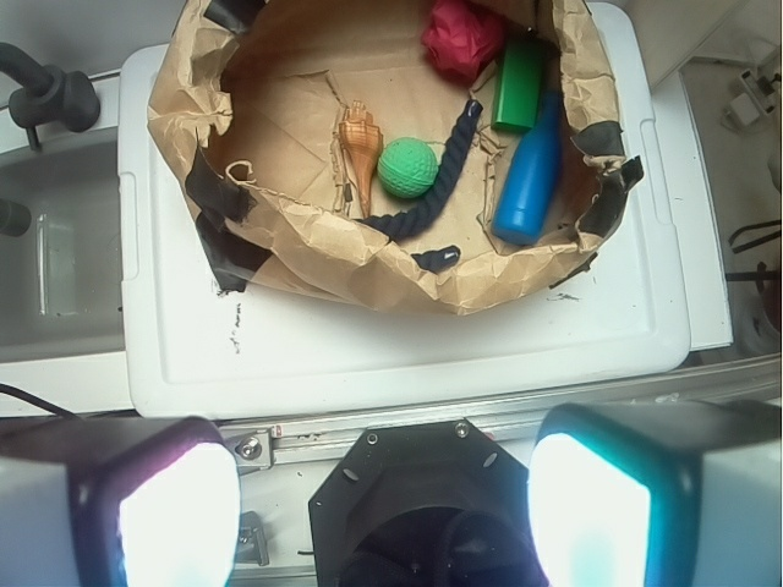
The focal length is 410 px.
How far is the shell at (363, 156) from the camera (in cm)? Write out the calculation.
Physical span ≈ 2.4 cm
Endpoints: (347, 162), (381, 151)
Apparent span = sqrt((381 - 347)^2 + (162 - 151)^2) = 36 px
Depth = focal length * physical span / apparent span = 410 * 2.4 / 36 = 27.3 cm
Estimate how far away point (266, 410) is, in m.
0.285
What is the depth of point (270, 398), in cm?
28.5
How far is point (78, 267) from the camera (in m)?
0.313
